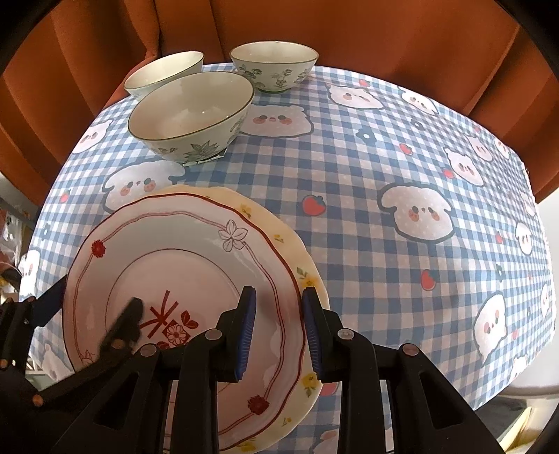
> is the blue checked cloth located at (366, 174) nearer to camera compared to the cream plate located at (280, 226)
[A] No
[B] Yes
A
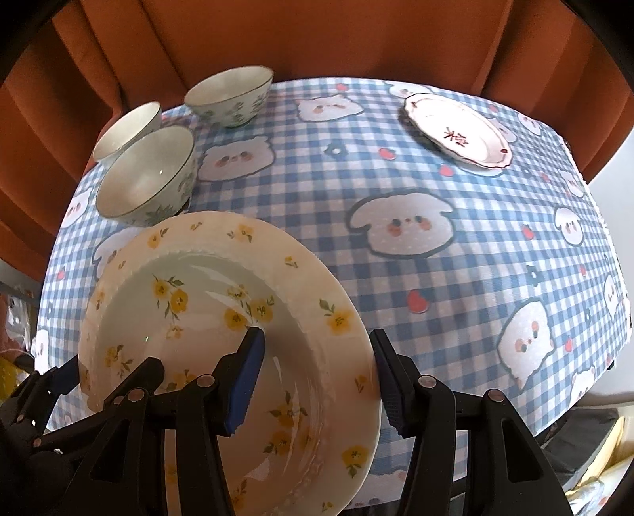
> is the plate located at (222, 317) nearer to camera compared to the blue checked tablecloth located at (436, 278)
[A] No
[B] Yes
B
